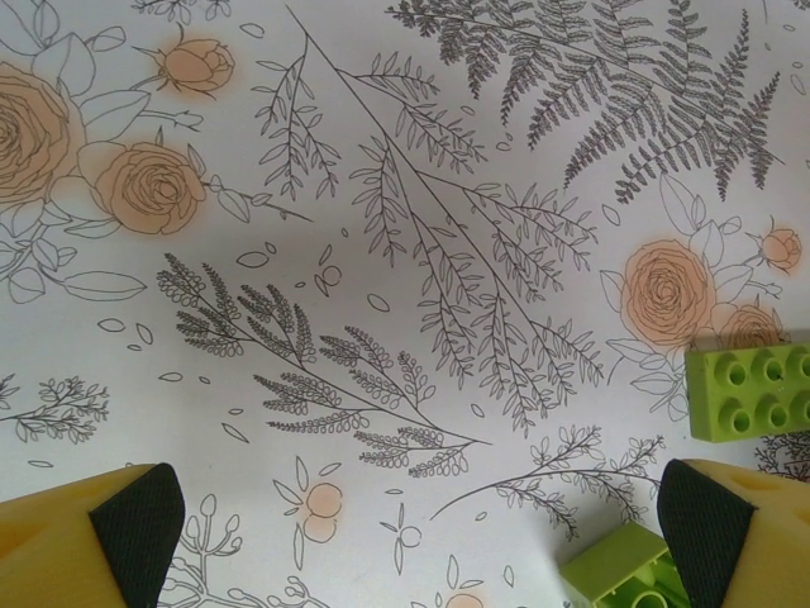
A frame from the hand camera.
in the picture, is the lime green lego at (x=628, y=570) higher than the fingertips no
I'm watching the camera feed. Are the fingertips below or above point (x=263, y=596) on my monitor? above
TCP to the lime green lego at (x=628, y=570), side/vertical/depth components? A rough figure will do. 6 cm right; 6 cm down; 3 cm forward
